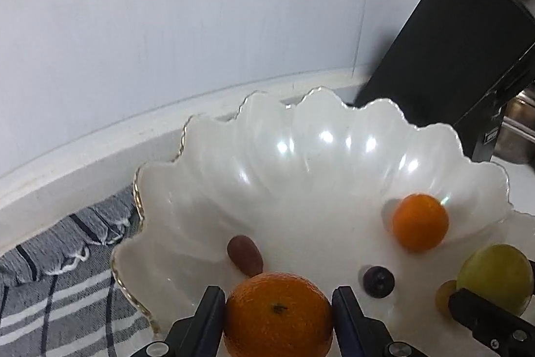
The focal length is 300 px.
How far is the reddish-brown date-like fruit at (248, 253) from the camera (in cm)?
20.7
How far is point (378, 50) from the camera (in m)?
0.340
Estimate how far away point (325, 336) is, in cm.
10.7
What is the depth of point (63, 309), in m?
0.172
